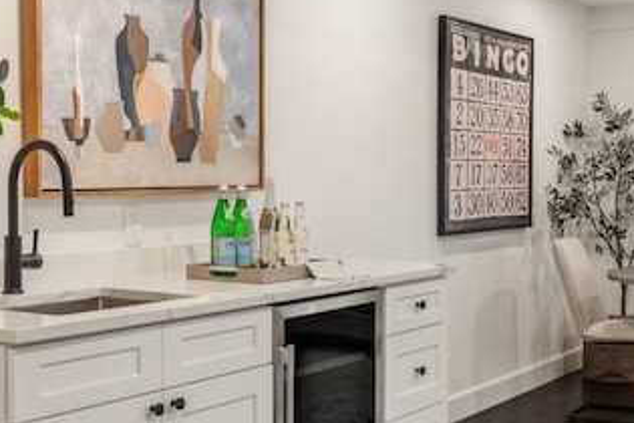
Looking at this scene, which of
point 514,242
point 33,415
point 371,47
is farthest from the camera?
point 514,242

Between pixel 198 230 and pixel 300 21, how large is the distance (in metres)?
0.98

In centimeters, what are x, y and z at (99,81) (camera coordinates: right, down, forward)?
(-65, -39, 327)

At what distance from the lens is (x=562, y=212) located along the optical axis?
6.11 metres

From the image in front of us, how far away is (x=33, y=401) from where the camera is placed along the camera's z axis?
233 cm

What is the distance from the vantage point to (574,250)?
17.9 ft

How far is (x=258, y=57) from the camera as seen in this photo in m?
3.86

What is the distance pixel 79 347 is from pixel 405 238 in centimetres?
255

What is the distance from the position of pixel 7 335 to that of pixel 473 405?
11.3 ft

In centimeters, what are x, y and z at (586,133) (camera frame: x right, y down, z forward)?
(166, -48, 653)

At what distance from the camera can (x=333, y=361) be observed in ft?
10.6

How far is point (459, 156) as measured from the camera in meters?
5.17

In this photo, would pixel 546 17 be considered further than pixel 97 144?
Yes

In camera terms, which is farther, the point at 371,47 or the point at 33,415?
the point at 371,47

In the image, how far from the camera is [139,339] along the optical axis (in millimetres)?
2571

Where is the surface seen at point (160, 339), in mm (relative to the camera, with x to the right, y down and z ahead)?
(-380, 311, 2628)

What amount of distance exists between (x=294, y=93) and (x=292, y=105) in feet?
0.16

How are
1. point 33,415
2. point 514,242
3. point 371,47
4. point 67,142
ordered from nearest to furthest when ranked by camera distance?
point 33,415 → point 67,142 → point 371,47 → point 514,242

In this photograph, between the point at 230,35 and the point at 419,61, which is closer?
the point at 230,35

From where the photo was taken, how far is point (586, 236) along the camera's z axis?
6.56 m

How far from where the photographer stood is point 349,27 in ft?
14.5

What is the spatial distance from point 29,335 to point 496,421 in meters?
3.34

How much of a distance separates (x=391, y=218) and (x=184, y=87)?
1.44m
